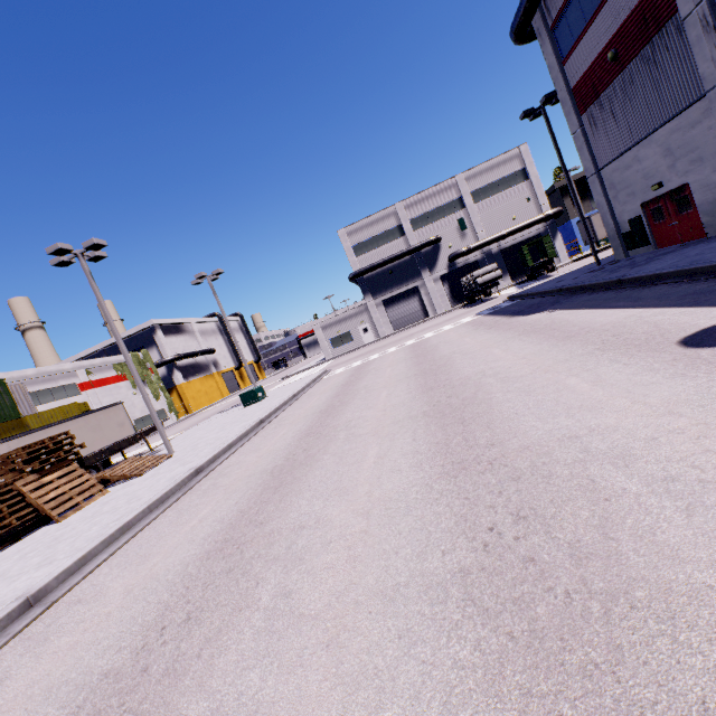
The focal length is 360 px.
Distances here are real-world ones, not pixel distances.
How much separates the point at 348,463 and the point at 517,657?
4.65 meters

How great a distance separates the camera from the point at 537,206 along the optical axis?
43656 mm

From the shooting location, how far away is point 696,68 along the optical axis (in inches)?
494

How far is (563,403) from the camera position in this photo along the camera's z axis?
18.0 feet

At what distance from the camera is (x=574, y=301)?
46.6ft

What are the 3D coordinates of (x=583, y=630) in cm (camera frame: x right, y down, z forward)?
(139, 168, 220)

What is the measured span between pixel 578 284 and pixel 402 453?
48.5ft

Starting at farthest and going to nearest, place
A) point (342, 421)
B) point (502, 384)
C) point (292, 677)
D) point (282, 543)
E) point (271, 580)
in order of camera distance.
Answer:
1. point (342, 421)
2. point (502, 384)
3. point (282, 543)
4. point (271, 580)
5. point (292, 677)

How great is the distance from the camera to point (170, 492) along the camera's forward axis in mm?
9531

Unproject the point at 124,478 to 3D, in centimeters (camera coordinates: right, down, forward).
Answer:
(-903, 465, 1385)

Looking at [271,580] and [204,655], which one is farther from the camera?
[271,580]

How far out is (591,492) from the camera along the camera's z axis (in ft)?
11.0

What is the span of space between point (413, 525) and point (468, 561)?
917mm

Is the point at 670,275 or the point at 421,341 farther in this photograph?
the point at 421,341

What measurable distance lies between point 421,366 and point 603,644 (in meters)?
12.0

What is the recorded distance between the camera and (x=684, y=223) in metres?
15.6

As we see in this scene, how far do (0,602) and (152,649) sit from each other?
16.1ft

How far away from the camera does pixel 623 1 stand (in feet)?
46.5

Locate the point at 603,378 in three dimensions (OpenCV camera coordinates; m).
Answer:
(3.96, 0.33, 5.77)

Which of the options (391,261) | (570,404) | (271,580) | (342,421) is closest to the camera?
(271,580)

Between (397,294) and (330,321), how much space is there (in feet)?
31.7

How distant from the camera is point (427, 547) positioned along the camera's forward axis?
3.52 meters

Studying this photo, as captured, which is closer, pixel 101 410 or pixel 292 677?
pixel 292 677
